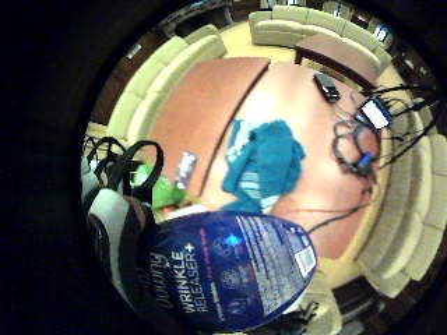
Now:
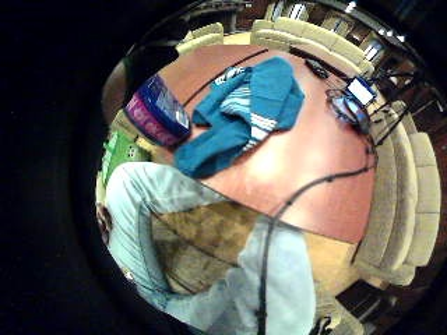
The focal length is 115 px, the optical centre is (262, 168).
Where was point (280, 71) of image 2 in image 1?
[280, 142]
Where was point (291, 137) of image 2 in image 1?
[293, 199]
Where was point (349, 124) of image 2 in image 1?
[350, 170]
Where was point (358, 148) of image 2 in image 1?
[355, 191]
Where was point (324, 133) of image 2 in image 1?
[322, 187]
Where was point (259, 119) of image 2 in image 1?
[265, 196]
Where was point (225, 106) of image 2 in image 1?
[240, 188]
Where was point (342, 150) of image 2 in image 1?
[336, 199]
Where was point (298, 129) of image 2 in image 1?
[298, 188]
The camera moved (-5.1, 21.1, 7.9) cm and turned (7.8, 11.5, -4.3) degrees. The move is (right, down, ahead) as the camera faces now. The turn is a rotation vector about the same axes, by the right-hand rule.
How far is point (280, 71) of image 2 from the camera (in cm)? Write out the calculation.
Same point in image 1: (280, 142)
Lens distortion: too large to triangulate
Estimated depth ≈ 21.1 cm
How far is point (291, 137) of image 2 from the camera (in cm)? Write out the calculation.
Same point in image 1: (293, 199)
Lens distortion: small
With the camera's turn undone = (293, 199) rotated by (-7.8, -11.5, 4.3) degrees = (267, 217)
Disparity in y = 217 - 137 = 80 px
Pixels from centre = 217 - 168 = 49 px
Depth = (focal length × move down - pixels from centre × move ahead) / disparity = (115 × 21.1 - 49 × 7.9) / 80 = (2426.5 - 387.1) / 80 = 2039.4 / 80 = 25.5 cm
